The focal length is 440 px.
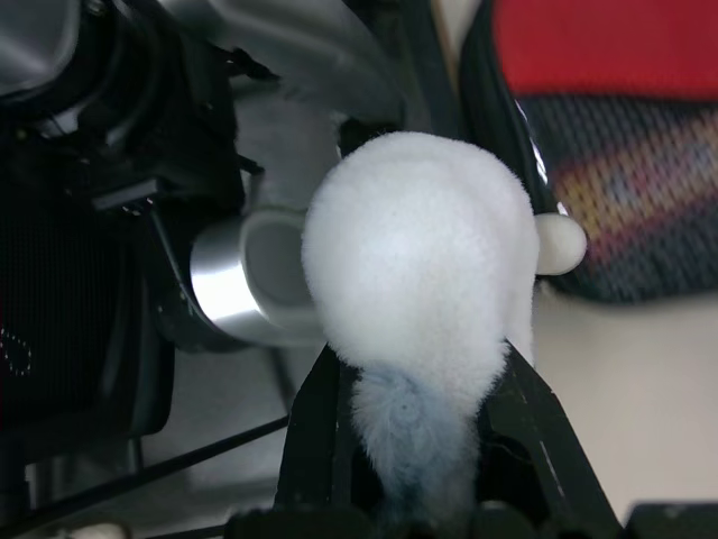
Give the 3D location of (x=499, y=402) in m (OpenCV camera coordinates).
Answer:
(0.022, 0.020, 0.067)

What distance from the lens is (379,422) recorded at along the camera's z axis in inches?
2.42

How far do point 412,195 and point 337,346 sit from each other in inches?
1.02

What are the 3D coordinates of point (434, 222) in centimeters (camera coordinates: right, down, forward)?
(1.2, -0.7, 6.4)

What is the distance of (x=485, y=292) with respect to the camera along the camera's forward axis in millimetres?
66

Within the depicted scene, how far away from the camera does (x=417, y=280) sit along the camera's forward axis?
6.3cm

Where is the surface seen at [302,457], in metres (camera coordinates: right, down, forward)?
(-0.007, 0.026, 0.060)

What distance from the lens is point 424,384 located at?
6.3 cm

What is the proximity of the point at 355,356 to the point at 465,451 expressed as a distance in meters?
0.021

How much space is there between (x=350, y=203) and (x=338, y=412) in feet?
0.103

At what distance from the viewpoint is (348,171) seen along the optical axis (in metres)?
0.075

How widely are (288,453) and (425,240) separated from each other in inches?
1.39

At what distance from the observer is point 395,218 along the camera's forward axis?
0.212ft

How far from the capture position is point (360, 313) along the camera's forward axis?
6.5 centimetres

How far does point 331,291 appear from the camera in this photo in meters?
0.068

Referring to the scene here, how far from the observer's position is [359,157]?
0.251 ft

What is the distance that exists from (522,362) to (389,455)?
0.028 m

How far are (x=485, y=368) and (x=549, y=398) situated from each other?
0.035 feet
